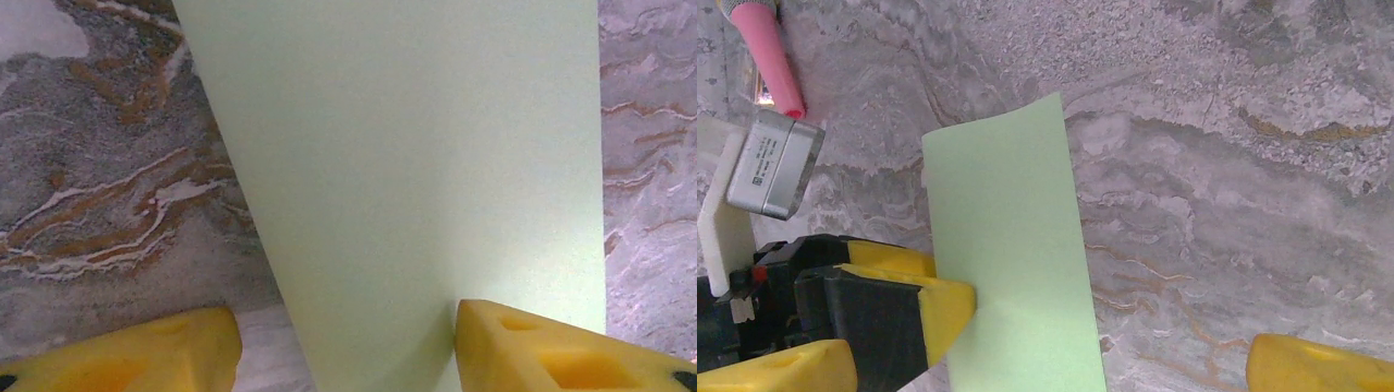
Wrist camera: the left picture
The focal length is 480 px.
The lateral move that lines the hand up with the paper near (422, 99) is 1.6 cm to the right.
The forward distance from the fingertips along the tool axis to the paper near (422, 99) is 1.7 cm.
